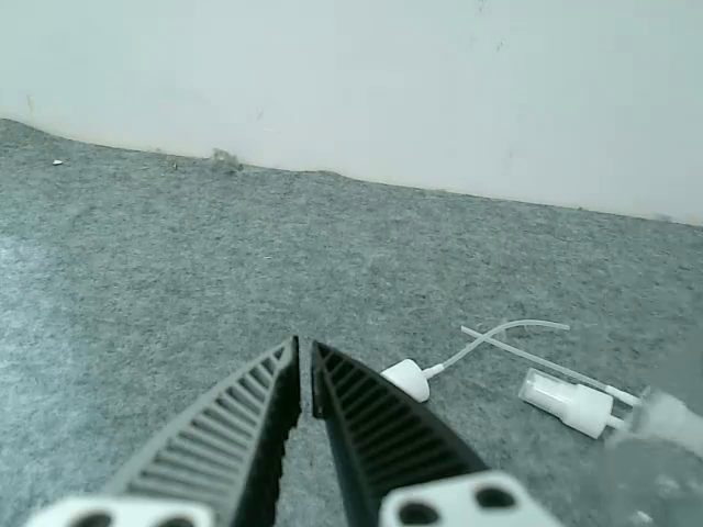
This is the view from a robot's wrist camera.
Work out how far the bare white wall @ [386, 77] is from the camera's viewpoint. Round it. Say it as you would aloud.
forty-eight centimetres

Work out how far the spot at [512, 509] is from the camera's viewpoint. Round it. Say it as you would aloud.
seven centimetres

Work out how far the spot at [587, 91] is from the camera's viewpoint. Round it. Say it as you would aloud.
forty-six centimetres

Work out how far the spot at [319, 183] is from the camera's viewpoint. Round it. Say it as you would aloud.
fifty-two centimetres

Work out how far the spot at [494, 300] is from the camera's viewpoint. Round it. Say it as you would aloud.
forty-two centimetres

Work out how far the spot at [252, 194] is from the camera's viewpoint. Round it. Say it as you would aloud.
fifty-one centimetres

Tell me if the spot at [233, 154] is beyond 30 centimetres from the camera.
yes

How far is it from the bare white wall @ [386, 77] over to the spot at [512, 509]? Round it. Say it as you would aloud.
forty-six centimetres

